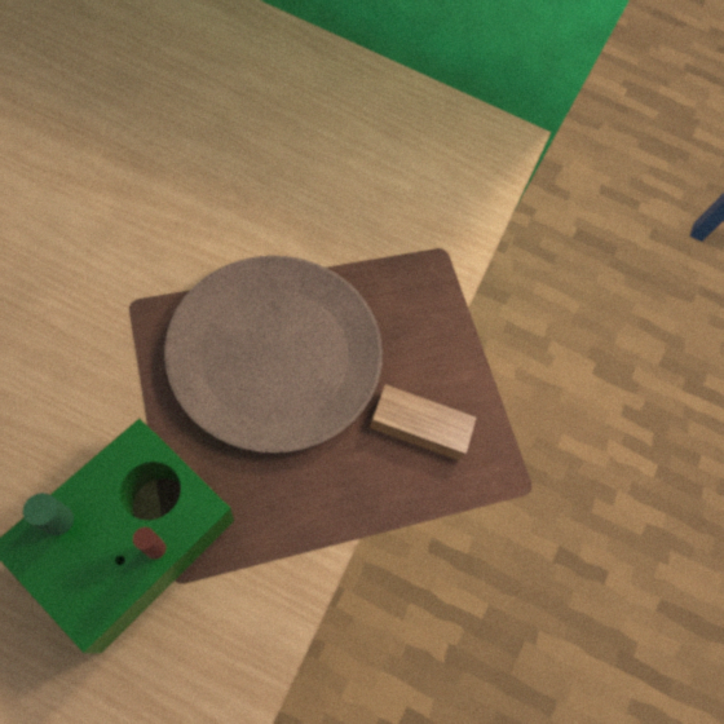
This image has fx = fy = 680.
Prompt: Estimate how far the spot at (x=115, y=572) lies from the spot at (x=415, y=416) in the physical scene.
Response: ~312 mm

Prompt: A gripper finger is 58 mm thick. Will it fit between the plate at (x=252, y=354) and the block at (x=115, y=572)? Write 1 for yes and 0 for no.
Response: 0

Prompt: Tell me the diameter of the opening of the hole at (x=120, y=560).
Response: ~8 mm

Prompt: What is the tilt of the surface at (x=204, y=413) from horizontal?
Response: ~27 deg

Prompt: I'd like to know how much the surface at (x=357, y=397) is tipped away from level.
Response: ~27 deg

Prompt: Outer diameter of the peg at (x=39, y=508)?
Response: ~25 mm

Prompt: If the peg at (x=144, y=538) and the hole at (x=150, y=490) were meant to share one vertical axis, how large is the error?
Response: ~51 mm

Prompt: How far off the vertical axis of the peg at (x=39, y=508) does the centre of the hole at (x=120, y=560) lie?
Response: ~64 mm

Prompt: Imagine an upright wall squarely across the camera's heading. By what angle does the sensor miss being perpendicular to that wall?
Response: ~24 deg

